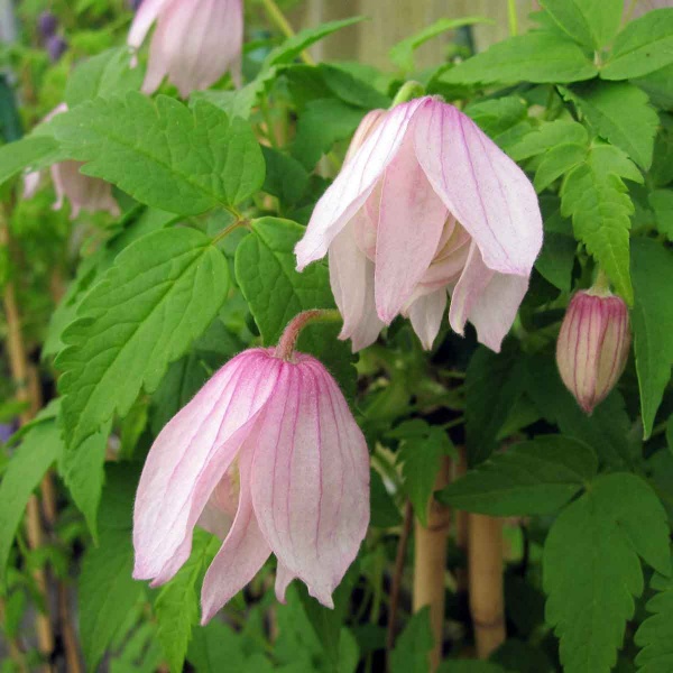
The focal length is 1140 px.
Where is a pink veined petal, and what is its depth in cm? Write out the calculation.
Location: (311, 478)
Edge pixels: (304, 359), (326, 606)
Span in pixels = √((326 - 304)² + (606 - 359)²) = 248 px
Physical span ≈ 4.2 cm
Depth = focal length · physical span / span in pixels = 1140 · 4.2 / 248 = 19.3 cm
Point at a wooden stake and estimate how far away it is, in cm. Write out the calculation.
Location: (432, 563)
Edge pixels: (432, 669), (443, 458)
Span in pixels = √((443 - 432)² + (669 - 458)²) = 211 px
Physical span ≈ 5.5 cm
Depth = focal length · physical span / span in pixels = 1140 · 5.5 / 211 = 29.7 cm
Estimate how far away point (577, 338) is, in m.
0.212
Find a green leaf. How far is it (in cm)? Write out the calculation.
Location: (137, 324)
Edge pixels: (65, 434), (204, 237)
Span in pixels = √((204 - 65)² + (434 - 237)²) = 241 px
Physical span ≈ 4.2 cm
Depth = focal length · physical span / span in pixels = 1140 · 4.2 / 241 = 19.9 cm
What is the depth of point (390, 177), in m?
0.189
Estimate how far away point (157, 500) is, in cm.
19.1
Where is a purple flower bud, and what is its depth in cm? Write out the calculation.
Location: (593, 346)
Edge pixels: (584, 411), (599, 293)
Span in pixels = √((599 - 584)² + (411 - 293)²) = 119 px
Physical span ≈ 2.2 cm
Depth = focal length · physical span / span in pixels = 1140 · 2.2 / 119 = 21.1 cm
